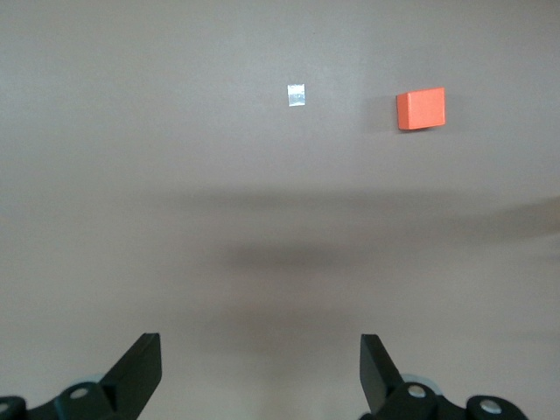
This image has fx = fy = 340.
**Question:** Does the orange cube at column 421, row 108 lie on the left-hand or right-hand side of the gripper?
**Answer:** Right

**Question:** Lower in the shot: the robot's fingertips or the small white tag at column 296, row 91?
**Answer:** The robot's fingertips

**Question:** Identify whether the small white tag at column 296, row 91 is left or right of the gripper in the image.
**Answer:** Right

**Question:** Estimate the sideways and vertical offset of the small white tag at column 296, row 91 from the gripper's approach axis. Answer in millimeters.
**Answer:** Right 29 mm, up 212 mm

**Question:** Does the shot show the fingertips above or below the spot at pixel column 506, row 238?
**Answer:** Below

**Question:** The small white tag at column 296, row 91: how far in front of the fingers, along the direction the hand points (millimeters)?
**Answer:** ~353 mm

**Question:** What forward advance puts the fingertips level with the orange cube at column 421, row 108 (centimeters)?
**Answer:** ~31.2 cm

